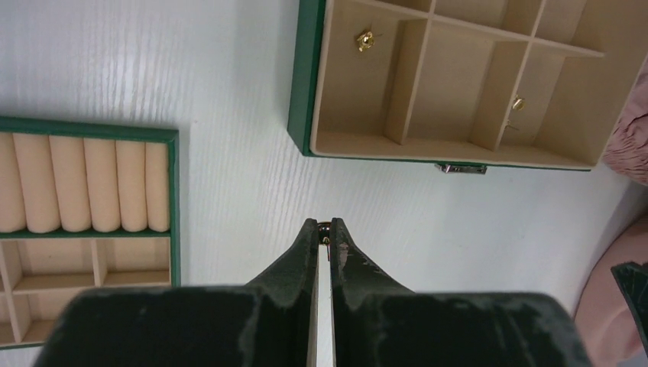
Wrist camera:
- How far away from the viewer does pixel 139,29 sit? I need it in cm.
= 19.2
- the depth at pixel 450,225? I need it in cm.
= 31.2
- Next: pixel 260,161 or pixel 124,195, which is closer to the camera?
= pixel 124,195
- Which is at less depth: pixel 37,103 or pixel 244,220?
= pixel 37,103
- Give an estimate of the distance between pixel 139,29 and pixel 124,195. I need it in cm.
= 10.1
